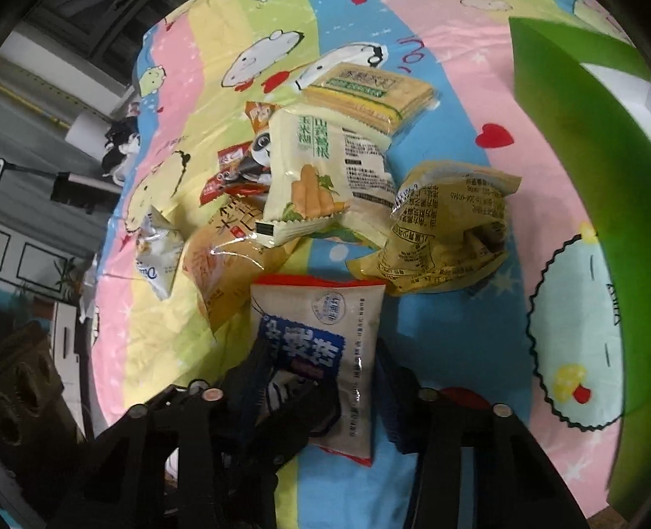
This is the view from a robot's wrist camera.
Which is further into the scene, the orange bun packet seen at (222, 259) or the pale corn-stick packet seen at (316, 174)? The orange bun packet is further.
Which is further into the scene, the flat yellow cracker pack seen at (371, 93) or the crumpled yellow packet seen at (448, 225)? The flat yellow cracker pack is further.
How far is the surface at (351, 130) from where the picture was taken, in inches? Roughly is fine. About 5 in.
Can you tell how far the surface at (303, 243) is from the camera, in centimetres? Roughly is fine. Approximately 16 cm.
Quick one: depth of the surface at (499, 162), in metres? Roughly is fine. About 0.12 m.
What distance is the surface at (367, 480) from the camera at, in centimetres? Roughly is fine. The surface at (367, 480) sits about 9 cm away.
